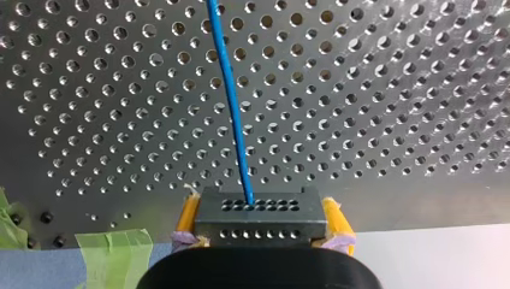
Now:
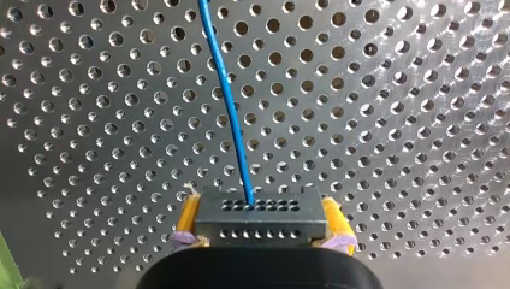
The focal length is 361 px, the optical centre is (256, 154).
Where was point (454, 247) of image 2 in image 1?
[438, 164]
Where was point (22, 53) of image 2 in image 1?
out of view
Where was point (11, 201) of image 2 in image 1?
out of view
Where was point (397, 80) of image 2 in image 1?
out of view
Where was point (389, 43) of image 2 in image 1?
out of view
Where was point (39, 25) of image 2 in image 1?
out of view
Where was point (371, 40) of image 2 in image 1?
out of view
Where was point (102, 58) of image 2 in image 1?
out of view
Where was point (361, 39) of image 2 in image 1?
out of view
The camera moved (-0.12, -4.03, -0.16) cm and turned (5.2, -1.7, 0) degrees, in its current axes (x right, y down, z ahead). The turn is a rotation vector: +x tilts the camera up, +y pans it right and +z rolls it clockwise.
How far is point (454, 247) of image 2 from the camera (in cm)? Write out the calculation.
In image 1: (438, 164)
Lens distortion: small
Corrected for the turn = (438, 164) rotated by (-5.2, 1.7, 0) degrees = (453, 197)
Parallax in y = 197 - 247 = -50 px
Pixels from centre = 197 - 154 = 43 px
Depth = (focal length × move down - pixels from centre × move ahead) / parallax = (361 × (-4.03) - 43 × (-0.16)) / (-50) = (-1454.83 - (-6.88)) / (-50) = -1447.95 / (-50) = 29.0 cm
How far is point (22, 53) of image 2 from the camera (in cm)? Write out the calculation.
In image 1: out of view, so can't triangulate
Depth ≈ 23.4 cm
